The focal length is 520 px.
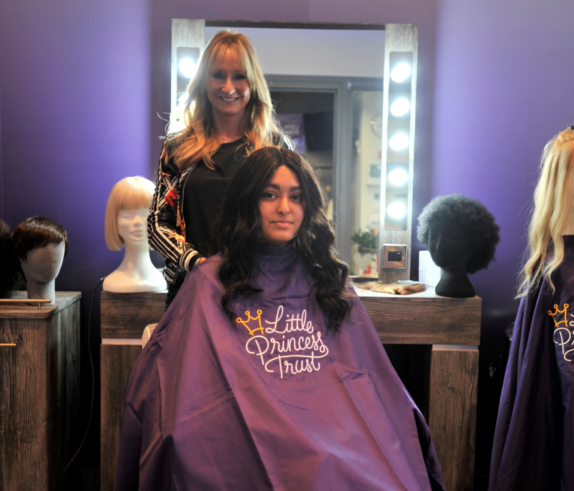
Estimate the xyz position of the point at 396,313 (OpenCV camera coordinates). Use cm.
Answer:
(41, 26, 194)

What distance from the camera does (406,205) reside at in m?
2.29

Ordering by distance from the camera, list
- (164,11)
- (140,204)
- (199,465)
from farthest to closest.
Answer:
(164,11)
(140,204)
(199,465)

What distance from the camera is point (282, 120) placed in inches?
88.0

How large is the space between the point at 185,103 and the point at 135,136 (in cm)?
73

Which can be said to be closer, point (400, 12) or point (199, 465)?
point (199, 465)

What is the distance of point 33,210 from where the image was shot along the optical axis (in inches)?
85.1

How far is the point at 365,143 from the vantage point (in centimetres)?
228

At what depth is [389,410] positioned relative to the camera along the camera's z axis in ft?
3.98

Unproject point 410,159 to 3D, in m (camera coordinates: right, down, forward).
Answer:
(0.55, -0.38, 2.28)

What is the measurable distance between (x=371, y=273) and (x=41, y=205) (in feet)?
4.72

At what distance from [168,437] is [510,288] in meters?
1.69

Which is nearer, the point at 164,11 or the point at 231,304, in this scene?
the point at 231,304

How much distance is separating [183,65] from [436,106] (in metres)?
1.13

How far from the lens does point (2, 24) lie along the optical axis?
211cm

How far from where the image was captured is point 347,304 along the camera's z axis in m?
1.32

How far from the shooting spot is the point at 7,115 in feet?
6.97

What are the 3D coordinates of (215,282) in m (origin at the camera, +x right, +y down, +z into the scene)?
(-0.18, 0.09, 1.27)

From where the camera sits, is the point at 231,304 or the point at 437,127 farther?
the point at 437,127

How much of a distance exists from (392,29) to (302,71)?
435mm

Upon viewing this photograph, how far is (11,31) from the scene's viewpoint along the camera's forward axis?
6.92 feet

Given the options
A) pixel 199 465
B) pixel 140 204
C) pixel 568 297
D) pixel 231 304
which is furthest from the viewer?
pixel 140 204

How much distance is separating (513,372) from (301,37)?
1.59m
